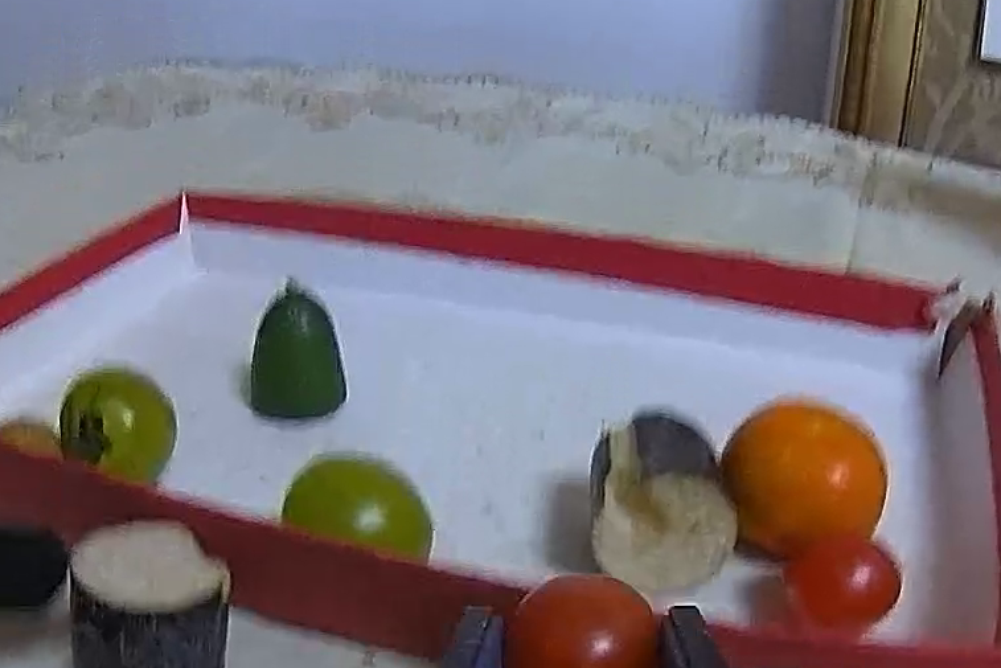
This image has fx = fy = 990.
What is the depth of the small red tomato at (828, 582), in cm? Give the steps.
True span ~ 2.7 cm
Edges: (784, 582), (901, 582)
Span in the image = 901 - 784 = 117 px
Depth = focal length * true span / span in the image = 990 * 2.7 / 117 = 22.8 cm
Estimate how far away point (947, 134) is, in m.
0.891
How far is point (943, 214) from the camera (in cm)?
53.0
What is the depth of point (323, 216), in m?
0.374
